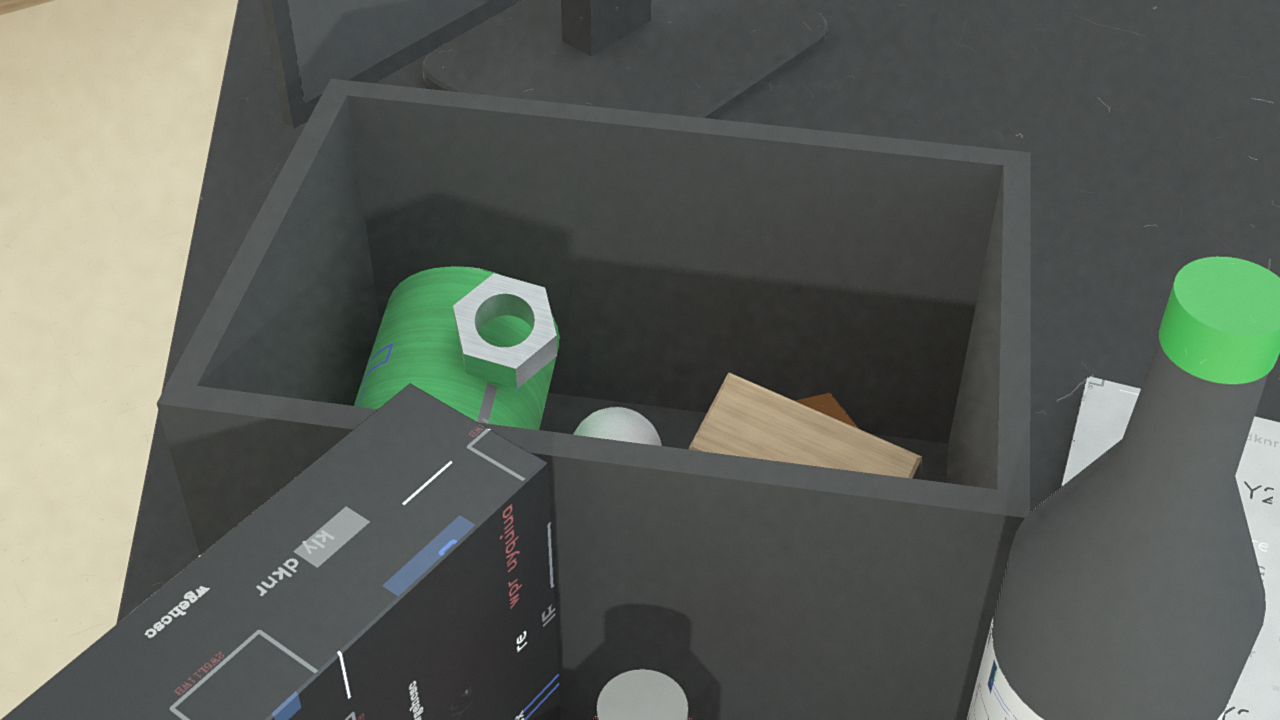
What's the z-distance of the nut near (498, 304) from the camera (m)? 0.683 meters
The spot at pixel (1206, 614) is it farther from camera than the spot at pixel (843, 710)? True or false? false
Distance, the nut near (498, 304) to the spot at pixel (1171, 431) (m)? 0.321 meters
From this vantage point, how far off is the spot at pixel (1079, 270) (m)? 0.882 meters
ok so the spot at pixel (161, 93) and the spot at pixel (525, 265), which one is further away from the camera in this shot the spot at pixel (161, 93)
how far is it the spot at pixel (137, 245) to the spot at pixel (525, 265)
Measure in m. 1.316 meters
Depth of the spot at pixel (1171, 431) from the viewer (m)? 0.435 meters
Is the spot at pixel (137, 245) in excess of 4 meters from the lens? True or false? false
